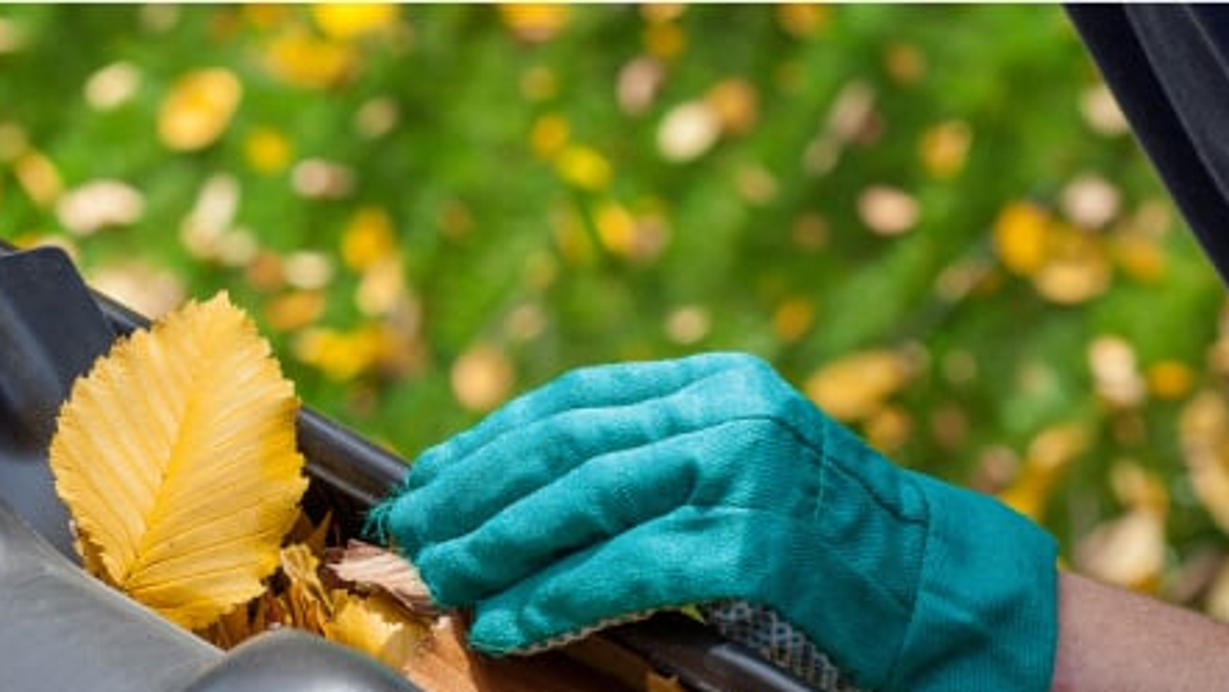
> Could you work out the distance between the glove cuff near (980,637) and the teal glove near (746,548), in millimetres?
91 millimetres
